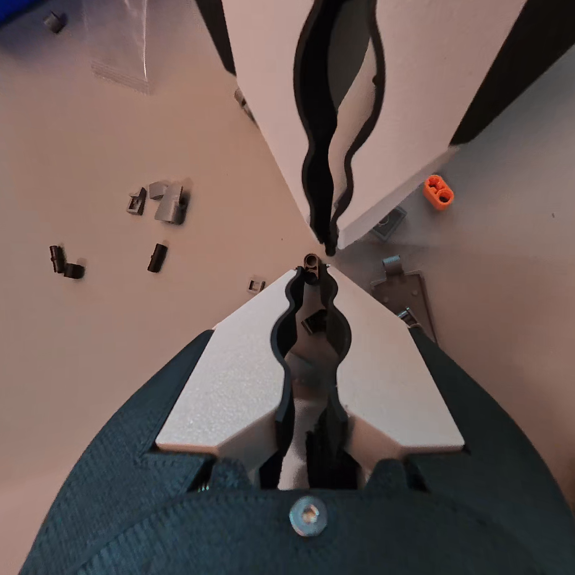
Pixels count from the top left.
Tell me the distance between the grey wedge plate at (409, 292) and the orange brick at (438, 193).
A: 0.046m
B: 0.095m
A

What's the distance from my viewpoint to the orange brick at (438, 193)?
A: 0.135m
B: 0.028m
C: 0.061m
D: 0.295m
A

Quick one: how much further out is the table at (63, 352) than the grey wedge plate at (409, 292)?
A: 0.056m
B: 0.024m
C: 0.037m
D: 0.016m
A

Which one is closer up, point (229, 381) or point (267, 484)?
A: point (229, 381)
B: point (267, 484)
A

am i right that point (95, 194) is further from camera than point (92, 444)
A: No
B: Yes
B

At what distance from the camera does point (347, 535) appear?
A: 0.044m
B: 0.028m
A

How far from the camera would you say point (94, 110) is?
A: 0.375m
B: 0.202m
B

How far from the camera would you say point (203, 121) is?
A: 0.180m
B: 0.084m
A

